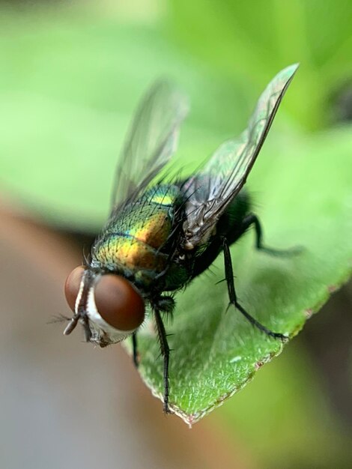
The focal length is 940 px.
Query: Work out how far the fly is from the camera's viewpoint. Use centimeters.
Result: 3.0 centimetres
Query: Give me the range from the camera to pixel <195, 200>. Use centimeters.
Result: 3.0 centimetres
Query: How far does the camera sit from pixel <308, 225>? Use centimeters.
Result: 3.1 centimetres
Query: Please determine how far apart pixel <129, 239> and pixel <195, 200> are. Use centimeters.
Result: 0.3 centimetres
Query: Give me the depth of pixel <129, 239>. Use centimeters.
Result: 2.9 centimetres
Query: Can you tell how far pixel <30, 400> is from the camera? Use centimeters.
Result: 3.8 centimetres
